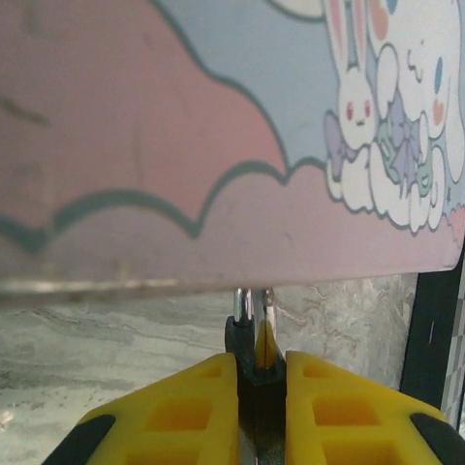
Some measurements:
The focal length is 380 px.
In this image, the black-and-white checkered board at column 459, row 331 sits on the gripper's right.
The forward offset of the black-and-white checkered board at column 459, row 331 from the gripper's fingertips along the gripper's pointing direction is 25.7 cm.
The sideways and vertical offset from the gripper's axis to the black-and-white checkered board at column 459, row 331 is 21.8 cm to the right and 20.1 cm down.
